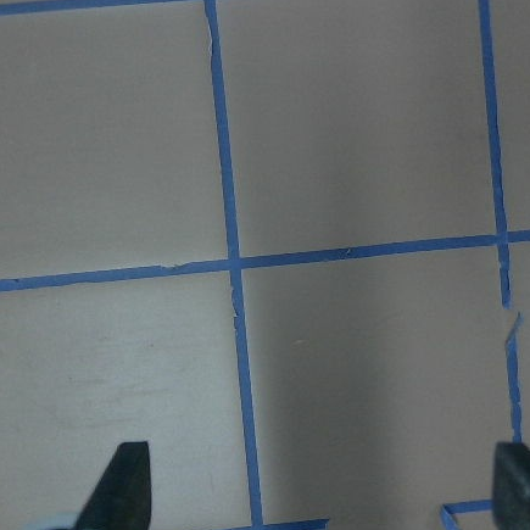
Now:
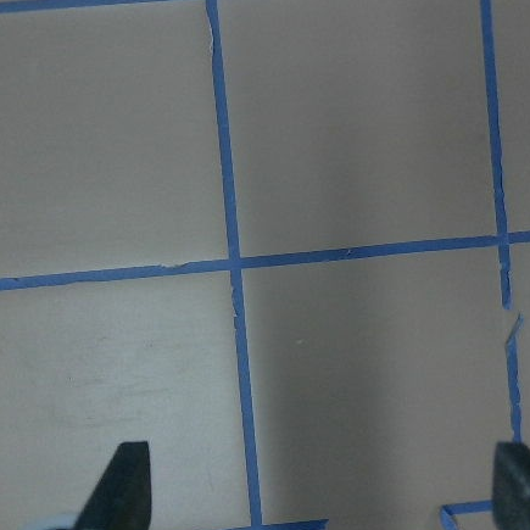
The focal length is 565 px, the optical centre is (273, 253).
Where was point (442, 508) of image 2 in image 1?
[443, 507]
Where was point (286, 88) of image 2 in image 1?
[285, 88]
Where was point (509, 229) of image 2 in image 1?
[509, 228]
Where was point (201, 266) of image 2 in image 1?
[201, 266]
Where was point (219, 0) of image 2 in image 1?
[218, 1]
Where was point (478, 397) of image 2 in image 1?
[478, 397]
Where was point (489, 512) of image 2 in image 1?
[489, 511]
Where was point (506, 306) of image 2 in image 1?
[506, 305]
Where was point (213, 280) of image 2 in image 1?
[213, 281]
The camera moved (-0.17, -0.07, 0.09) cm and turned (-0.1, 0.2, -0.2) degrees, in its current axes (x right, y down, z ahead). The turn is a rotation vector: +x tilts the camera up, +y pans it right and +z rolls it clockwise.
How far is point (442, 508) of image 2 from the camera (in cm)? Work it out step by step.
Same point in image 1: (443, 507)
Lens distortion: small
With the camera's turn undone = (443, 507) rotated by (0.1, -0.2, 0.2) degrees = (440, 506)
Disparity in x = 440 - 442 = -2 px, too small to triangulate
Estimated depth ≈ 51.0 cm
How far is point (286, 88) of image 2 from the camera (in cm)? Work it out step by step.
Same point in image 1: (285, 88)
Lens distortion: small
With the camera's turn undone = (285, 88) rotated by (0.1, -0.2, 0.2) degrees = (284, 87)
Disparity in x = 284 - 286 = -2 px, too small to triangulate
Estimated depth ≈ 49.8 cm
